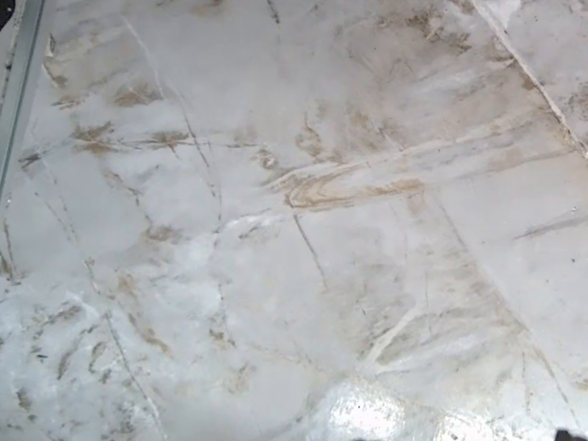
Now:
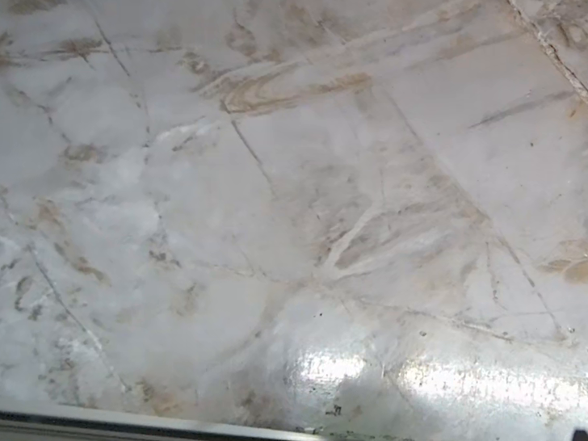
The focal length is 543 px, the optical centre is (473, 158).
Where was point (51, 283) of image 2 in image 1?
[121, 350]
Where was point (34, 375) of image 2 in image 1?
[98, 434]
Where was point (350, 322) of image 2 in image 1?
[386, 417]
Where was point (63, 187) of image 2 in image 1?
[141, 263]
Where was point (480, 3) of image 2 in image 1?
[532, 121]
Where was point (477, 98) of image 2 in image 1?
[523, 210]
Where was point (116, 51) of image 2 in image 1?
[200, 144]
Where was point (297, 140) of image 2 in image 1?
[351, 238]
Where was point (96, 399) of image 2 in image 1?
out of view
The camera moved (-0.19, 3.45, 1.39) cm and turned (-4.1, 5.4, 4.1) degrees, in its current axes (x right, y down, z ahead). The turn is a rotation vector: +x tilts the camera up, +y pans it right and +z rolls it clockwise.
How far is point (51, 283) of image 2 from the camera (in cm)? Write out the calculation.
In image 1: (121, 350)
Lens distortion: small, but non-square pixels can throw off triangulation
Depth by eye ≈ 27.7 cm
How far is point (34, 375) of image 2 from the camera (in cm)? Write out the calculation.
In image 1: (98, 434)
Lens distortion: small, but non-square pixels can throw off triangulation
Depth by eye ≈ 27.7 cm
